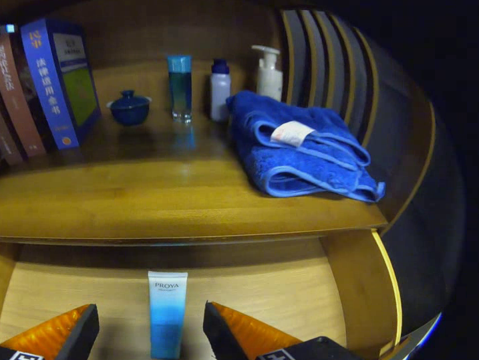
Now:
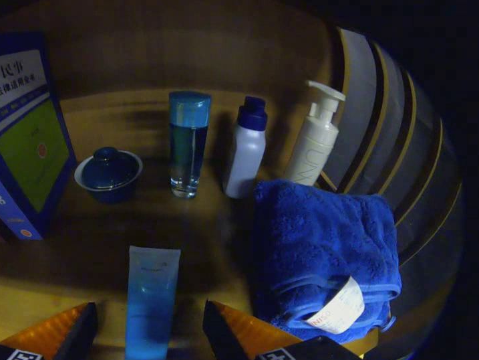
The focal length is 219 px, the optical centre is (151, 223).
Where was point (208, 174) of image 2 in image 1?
[198, 112]
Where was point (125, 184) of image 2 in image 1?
[142, 104]
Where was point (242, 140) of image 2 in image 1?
[215, 80]
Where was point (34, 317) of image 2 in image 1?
[68, 181]
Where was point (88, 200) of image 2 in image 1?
[113, 125]
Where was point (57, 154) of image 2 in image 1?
[90, 99]
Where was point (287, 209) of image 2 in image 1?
[242, 97]
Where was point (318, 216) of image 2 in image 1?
[264, 100]
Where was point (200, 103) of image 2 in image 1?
[187, 57]
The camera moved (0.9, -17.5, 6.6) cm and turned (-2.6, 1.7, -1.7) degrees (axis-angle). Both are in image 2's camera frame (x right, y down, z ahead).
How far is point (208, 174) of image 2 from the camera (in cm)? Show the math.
Match in image 1: (198, 112)
Lens distortion: too large to triangulate
Depth by eye ~ 29.8 cm
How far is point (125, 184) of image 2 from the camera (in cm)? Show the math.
Match in image 1: (142, 104)
Lens distortion: too large to triangulate
Depth by eye ~ 22.3 cm
